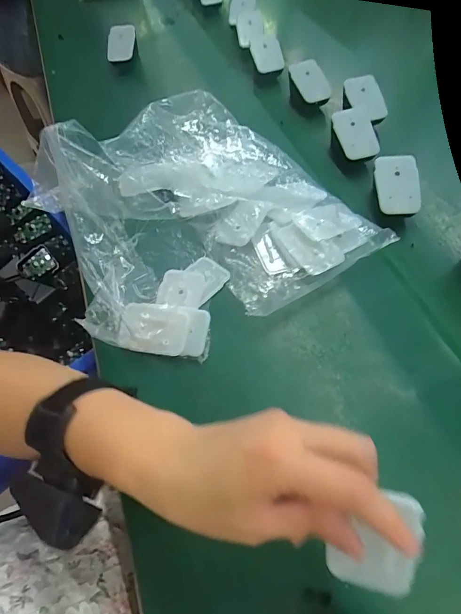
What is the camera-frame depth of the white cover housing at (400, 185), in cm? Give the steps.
Edge pixels: (397, 155), (397, 216)
Physical size across the line of sight ≈ 6.4 cm
Apparent size = 216 - 155 = 61 px
Focal length ≈ 370 px
Depth = focal length * physical size / apparent size = 370 * 6.4 / 61 = 38.8 cm
